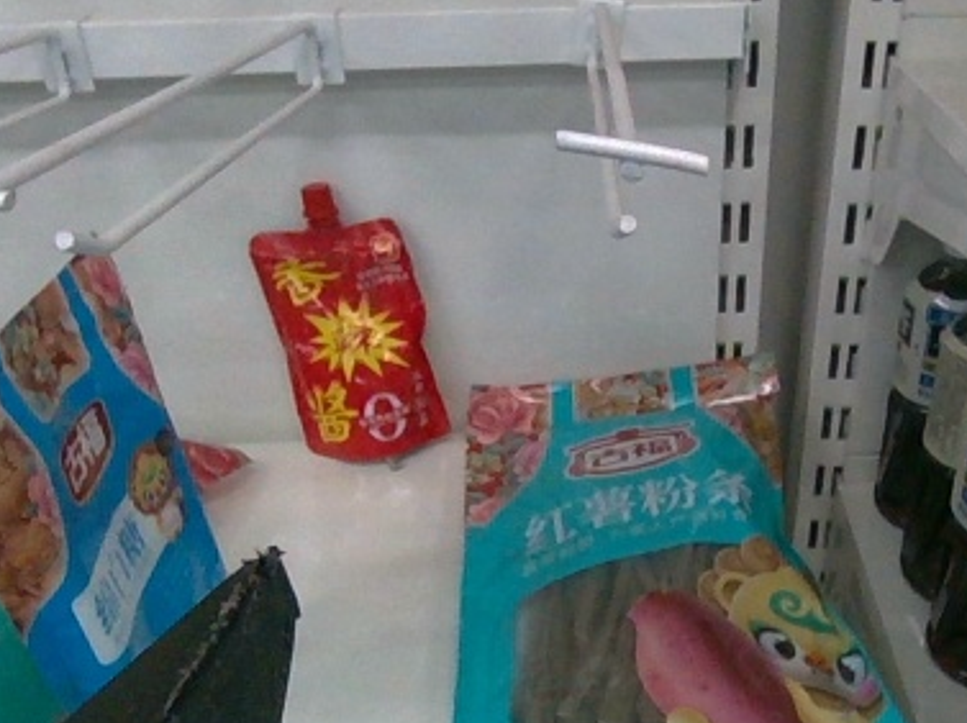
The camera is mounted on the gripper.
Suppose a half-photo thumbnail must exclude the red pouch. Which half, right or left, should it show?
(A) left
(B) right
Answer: B
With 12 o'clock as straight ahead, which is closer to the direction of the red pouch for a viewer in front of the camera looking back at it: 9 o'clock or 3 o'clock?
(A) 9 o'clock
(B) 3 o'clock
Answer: B
